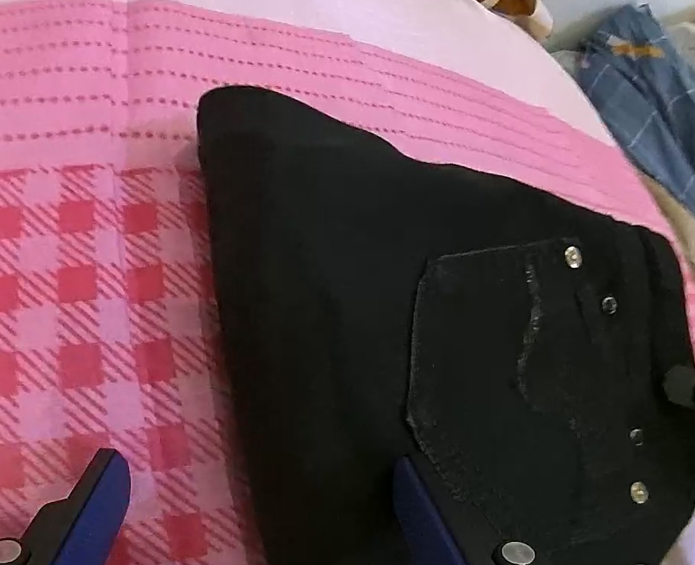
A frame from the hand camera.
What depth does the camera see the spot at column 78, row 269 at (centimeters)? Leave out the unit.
13.2
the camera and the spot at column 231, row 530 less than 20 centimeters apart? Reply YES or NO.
YES
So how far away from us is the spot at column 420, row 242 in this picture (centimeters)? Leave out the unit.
16.2
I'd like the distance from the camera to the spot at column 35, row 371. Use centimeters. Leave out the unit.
11.1
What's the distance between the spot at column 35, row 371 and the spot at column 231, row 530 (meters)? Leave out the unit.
0.074
